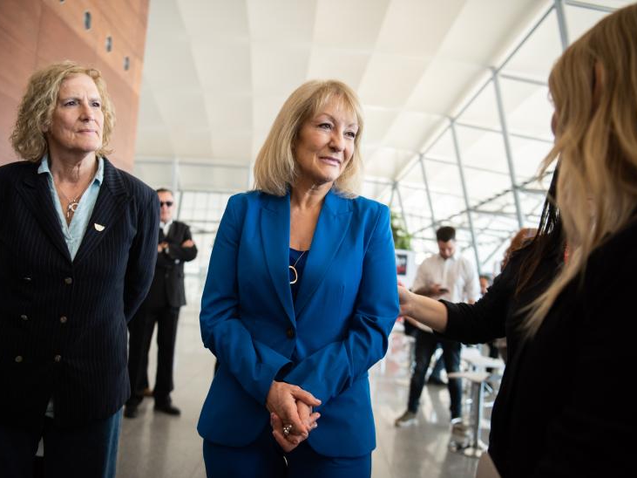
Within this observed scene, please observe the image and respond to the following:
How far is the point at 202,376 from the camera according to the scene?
5.65m

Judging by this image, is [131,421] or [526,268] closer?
[526,268]

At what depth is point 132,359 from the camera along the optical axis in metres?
4.17

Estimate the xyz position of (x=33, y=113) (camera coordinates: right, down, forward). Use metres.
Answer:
(-0.99, -0.43, 1.60)

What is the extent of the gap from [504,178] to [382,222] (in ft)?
44.4

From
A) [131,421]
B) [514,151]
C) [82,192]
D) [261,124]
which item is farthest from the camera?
[261,124]

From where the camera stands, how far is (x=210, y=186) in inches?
721

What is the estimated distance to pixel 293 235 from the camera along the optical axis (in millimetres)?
1478

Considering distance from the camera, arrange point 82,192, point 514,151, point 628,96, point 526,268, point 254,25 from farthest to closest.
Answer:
point 514,151 → point 254,25 → point 82,192 → point 526,268 → point 628,96

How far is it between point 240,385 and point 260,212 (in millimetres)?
533

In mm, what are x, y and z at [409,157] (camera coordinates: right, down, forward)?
(3297, -2938, 16595)

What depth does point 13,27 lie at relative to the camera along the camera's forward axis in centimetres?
343

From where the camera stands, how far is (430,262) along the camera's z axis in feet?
18.7

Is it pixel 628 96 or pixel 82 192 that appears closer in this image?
pixel 628 96

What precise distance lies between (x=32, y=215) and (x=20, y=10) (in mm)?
2921

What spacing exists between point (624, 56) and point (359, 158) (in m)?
0.99

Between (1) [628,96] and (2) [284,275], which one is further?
(2) [284,275]

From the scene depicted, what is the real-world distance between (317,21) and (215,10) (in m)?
2.05

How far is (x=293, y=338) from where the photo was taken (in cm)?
131

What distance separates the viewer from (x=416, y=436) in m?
4.32

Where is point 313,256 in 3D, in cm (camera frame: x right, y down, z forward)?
(-2, 5, 136)

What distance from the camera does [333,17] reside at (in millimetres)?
9155

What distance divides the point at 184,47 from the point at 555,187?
35.6ft
